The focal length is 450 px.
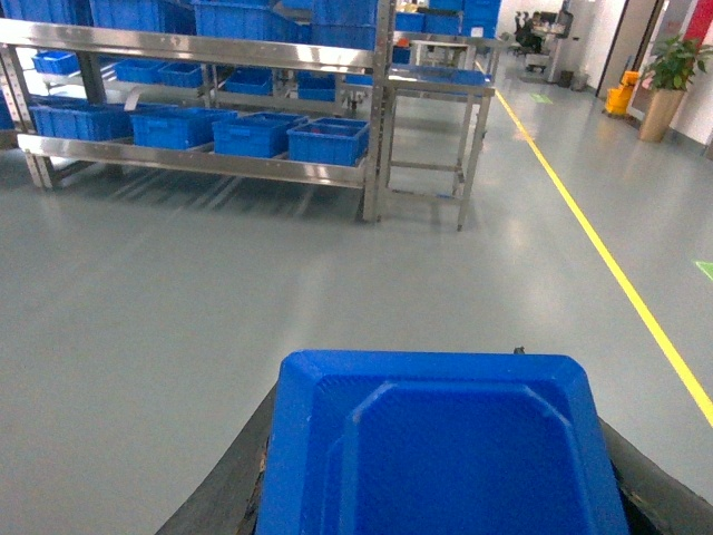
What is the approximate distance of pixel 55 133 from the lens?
232.5cm

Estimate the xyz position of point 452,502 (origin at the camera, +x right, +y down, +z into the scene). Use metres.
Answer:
(0.012, 0.032, 0.064)

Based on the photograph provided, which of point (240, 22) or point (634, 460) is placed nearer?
point (634, 460)

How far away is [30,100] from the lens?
2387 mm

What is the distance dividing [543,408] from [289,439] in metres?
0.037

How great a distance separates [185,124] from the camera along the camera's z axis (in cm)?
232.2

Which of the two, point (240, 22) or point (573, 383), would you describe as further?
point (240, 22)

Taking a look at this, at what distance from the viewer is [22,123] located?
2.377m

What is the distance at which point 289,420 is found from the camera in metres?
0.065

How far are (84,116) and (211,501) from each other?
2734 millimetres

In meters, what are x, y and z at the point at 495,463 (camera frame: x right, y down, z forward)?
(0.018, 0.026, 0.064)

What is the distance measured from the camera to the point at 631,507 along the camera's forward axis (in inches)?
2.49

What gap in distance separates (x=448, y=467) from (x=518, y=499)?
0.034 ft

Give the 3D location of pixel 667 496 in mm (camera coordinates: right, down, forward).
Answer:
(42, 31, 63)

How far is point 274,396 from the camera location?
7.1cm

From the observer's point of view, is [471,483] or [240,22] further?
[240,22]

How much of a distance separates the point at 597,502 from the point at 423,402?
27 millimetres

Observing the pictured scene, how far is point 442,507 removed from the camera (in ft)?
0.206

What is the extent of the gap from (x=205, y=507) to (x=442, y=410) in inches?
1.37

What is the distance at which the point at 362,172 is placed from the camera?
2.271 metres

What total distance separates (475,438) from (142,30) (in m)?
2.486
